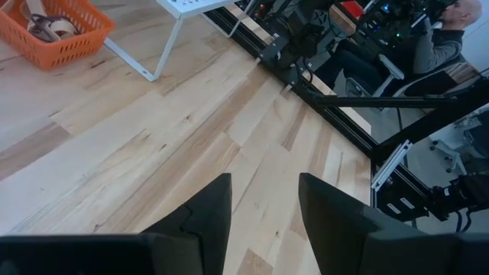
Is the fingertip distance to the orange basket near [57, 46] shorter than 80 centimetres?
Yes

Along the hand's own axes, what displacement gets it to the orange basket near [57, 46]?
24.1 centimetres left / 6.0 centimetres up / 22.1 centimetres forward

